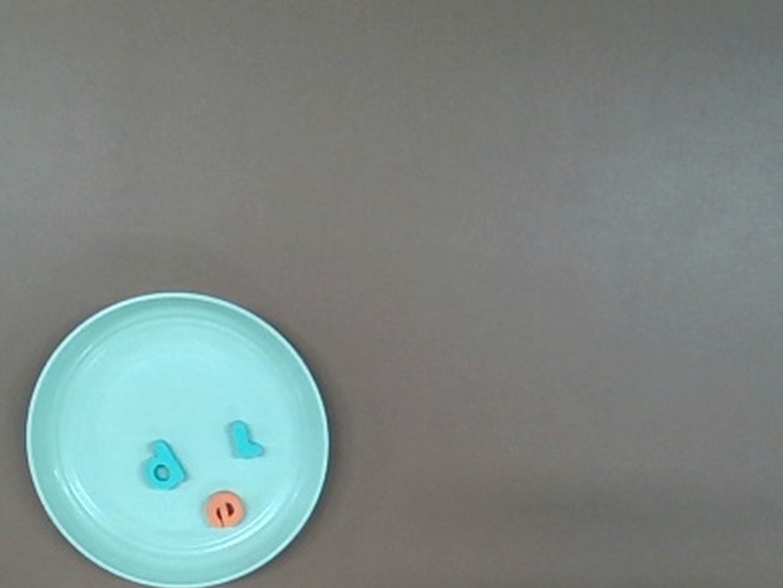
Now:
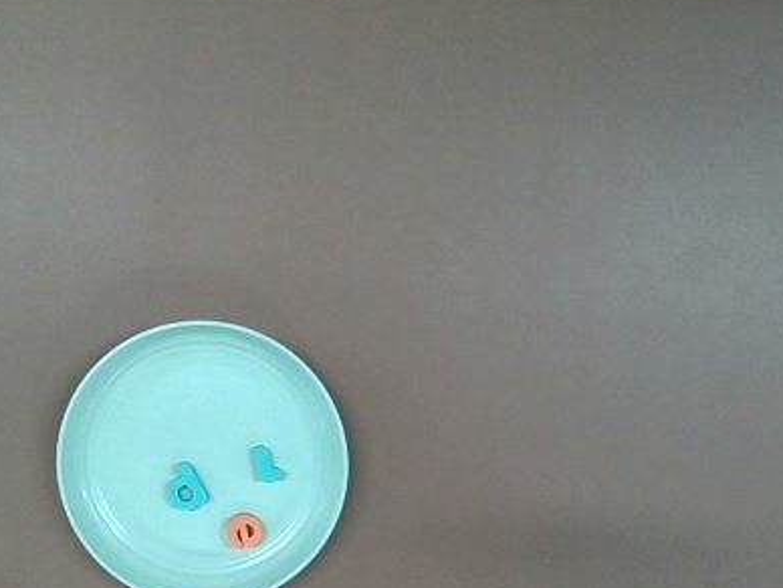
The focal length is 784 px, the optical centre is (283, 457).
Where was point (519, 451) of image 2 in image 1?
[507, 419]
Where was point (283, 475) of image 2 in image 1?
[262, 451]
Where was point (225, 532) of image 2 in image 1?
[204, 511]
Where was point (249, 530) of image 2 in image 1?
[229, 508]
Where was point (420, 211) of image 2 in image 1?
[397, 170]
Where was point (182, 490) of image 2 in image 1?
[158, 469]
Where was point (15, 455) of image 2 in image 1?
out of view
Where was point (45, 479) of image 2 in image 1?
[17, 462]
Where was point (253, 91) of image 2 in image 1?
[217, 49]
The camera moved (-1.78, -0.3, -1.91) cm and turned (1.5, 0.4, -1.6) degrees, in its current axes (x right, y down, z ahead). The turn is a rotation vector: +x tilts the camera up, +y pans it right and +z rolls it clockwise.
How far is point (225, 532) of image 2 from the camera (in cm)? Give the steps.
Same point in image 1: (204, 511)
Lens distortion: small
Corrected for the turn = (204, 511) rotated by (-1.5, -0.4, 1.6) degrees = (197, 529)
Disparity in x = 197 - 225 = -28 px
Pixels from centre = 197 - 283 = -86 px
Depth = (focal length * move right - pixels from centre * move ahead) / disparity = (784 * (-1.78) - (-86) * (-1.91)) / (-28) = (-1395.52 - 164.26) / (-28) = -1559.78 / (-28) = 55.7 cm
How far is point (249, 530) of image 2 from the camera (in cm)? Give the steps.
Same point in image 1: (229, 508)
Lens distortion: small
Corrected for the turn = (229, 508) rotated by (-1.5, -0.4, 1.6) degrees = (222, 527)
Disparity in x = 222 - 249 = -27 px
Pixels from centre = 222 - 283 = -61 px
Depth = (focal length * move right - pixels from centre * move ahead) / disparity = (784 * (-1.78) - (-61) * (-1.91)) / (-27) = (-1395.52 - 116.51) / (-27) = -1512.03 / (-27) = 56.0 cm
